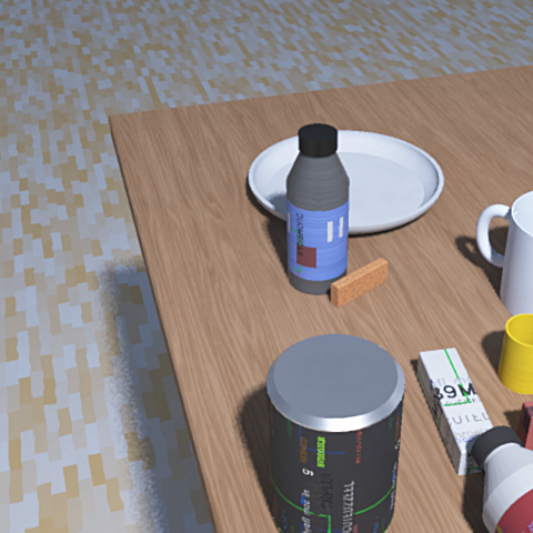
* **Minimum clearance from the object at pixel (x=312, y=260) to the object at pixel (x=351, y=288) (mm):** 9
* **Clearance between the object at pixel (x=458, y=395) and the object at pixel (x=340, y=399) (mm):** 46
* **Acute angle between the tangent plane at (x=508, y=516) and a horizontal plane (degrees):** 61
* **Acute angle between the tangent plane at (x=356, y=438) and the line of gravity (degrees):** 0
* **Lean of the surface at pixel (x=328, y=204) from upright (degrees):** 0
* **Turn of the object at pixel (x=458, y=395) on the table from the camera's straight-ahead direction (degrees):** 6
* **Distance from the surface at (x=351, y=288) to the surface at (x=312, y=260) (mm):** 38
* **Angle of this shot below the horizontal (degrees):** 35
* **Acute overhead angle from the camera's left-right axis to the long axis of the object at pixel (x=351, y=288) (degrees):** 38
